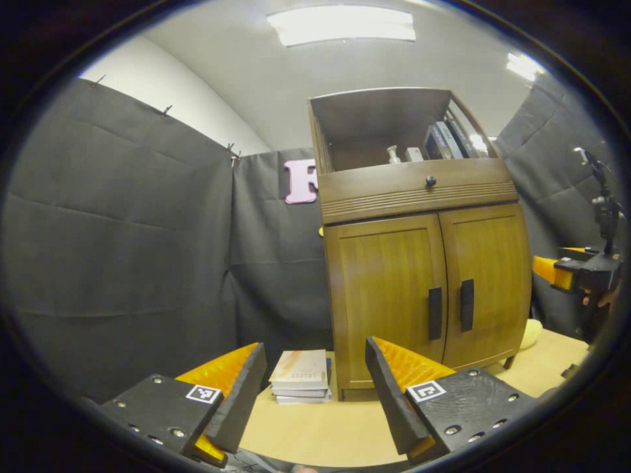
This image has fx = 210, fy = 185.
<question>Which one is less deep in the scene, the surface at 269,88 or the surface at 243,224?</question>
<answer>The surface at 243,224 is closer.</answer>
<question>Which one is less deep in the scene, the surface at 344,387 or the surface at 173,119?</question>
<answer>The surface at 344,387 is closer.</answer>
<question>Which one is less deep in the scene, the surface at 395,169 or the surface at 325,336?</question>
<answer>The surface at 395,169 is closer.</answer>
